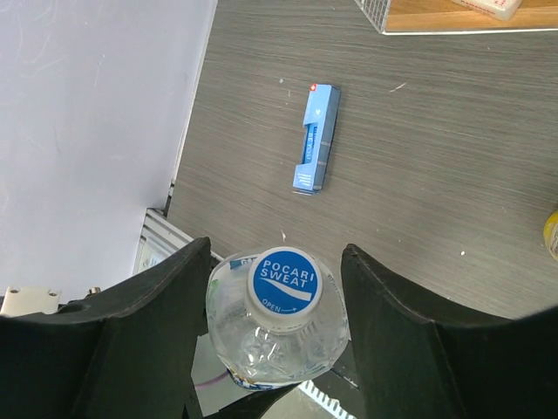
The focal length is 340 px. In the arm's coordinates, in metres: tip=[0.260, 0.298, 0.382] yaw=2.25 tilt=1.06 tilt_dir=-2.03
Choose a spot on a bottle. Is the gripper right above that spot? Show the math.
Bottle: pixel (277, 325)
Going straight down, the gripper lands at: (273, 250)
Offset right in the image ~ 0.010 m
Offset up in the image ~ -0.029 m
Image right, in the arm's axes = (cos(yaw), sin(yaw)) = (cos(2.25), sin(2.25)) = (-0.628, 0.778)
Image up, in the arm's axes = (-sin(yaw), cos(yaw)) = (-0.778, -0.628)
Move = offset right * image right + offset up * image up = 0.010 * (-0.628, 0.778) + (-0.029) * (-0.778, -0.628) = (0.016, 0.026) m
Target = tip + move = (0.260, 0.298) + (0.016, 0.026) = (0.276, 0.324) m
Length of the move = sqrt(0.016**2 + 0.026**2) = 0.031 m
Lined up (within 0.02 m)? 0.031 >= 0.02, so no
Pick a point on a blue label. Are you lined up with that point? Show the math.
Blue label: pixel (285, 277)
Going straight down, the gripper lands at: (273, 250)
Offset right in the image ~ 0.013 m
Offset up in the image ~ -0.009 m
Image right, in the arm's axes = (cos(yaw), sin(yaw)) = (cos(2.25), sin(2.25)) = (-0.628, 0.778)
Image up, in the arm's axes = (-sin(yaw), cos(yaw)) = (-0.778, -0.628)
Move = offset right * image right + offset up * image up = 0.013 * (-0.628, 0.778) + (-0.009) * (-0.778, -0.628) = (-0.001, 0.016) m
Target = tip + move = (0.260, 0.298) + (-0.001, 0.016) = (0.259, 0.314) m
Length of the move = sqrt((-0.001)**2 + 0.016**2) = 0.016 m
Lined up (within 0.02 m)? 0.016 < 0.02, so yes
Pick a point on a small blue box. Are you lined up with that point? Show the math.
Small blue box: pixel (323, 105)
Going straight down, the gripper lands at: (273, 250)
Offset right in the image ~ -0.160 m, ignoring height (the point only appears right of the landing spot because of the viewpoint)
Offset up in the image ~ 0.189 m
Image right, in the arm's axes = (cos(yaw), sin(yaw)) = (cos(2.25), sin(2.25)) = (-0.628, 0.778)
Image up, in the arm's axes = (-sin(yaw), cos(yaw)) = (-0.778, -0.628)
Move = offset right * image right + offset up * image up = -0.160 * (-0.628, 0.778) + 0.189 * (-0.778, -0.628) = (-0.047, -0.243) m
Target = tip + move = (0.260, 0.298) + (-0.047, -0.243) = (0.213, 0.055) m
Length of the move = sqrt((-0.047)**2 + (-0.243)**2) = 0.248 m
Lined up (within 0.02 m)? 0.248 >= 0.02, so no
